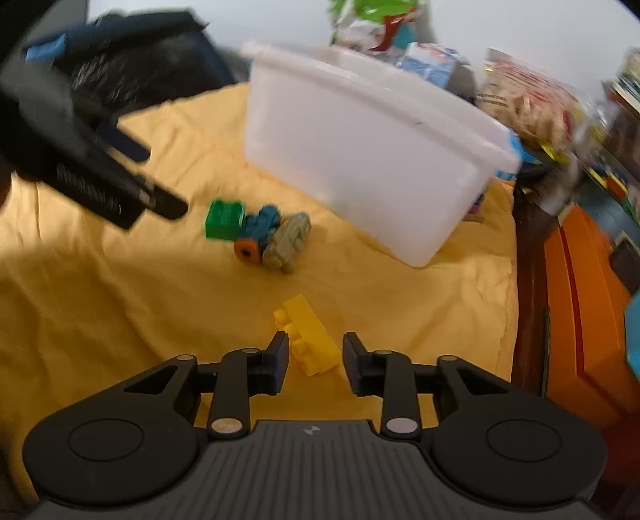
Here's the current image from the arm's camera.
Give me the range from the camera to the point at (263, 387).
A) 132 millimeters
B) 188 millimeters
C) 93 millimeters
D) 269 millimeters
C) 93 millimeters
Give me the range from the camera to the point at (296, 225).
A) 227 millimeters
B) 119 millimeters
A) 227 millimeters
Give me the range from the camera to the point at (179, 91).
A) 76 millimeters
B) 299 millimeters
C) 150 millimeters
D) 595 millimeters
D) 595 millimeters
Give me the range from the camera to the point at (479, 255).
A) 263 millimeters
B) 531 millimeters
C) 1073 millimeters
A) 263 millimeters
